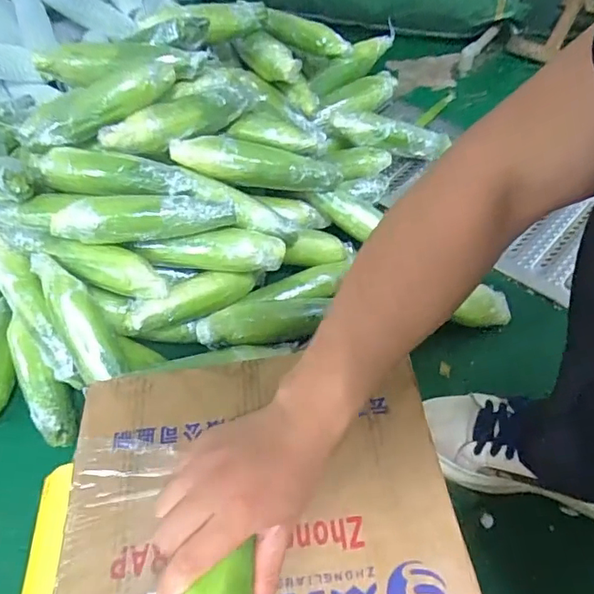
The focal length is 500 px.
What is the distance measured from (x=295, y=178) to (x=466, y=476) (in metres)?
0.443

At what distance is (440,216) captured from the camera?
337 millimetres

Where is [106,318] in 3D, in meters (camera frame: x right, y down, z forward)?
(-0.249, 0.028, 0.652)

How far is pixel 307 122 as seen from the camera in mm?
839

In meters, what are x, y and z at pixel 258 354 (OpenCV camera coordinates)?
(-0.050, 0.075, 0.654)

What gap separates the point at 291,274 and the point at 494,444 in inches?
14.20

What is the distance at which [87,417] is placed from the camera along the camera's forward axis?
44.7cm

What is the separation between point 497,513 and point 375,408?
24.5 centimetres

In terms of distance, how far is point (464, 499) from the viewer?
1.831 ft

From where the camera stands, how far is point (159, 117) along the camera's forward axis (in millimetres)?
678

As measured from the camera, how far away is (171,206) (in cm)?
63.3

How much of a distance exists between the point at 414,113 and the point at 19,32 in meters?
1.011

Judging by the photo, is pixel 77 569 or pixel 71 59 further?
pixel 71 59

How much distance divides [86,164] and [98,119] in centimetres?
6.7

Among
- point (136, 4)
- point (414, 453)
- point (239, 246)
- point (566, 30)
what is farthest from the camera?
point (136, 4)

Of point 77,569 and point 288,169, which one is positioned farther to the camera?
point 288,169

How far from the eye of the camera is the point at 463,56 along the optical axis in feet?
3.395

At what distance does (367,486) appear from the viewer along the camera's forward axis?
392 mm

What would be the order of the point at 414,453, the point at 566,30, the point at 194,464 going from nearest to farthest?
1. the point at 194,464
2. the point at 414,453
3. the point at 566,30

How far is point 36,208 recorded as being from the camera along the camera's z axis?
0.671m

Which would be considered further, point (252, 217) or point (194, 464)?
point (252, 217)

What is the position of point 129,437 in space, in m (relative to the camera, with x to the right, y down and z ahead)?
(-0.142, 0.120, 0.425)

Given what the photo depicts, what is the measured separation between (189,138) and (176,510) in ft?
1.712
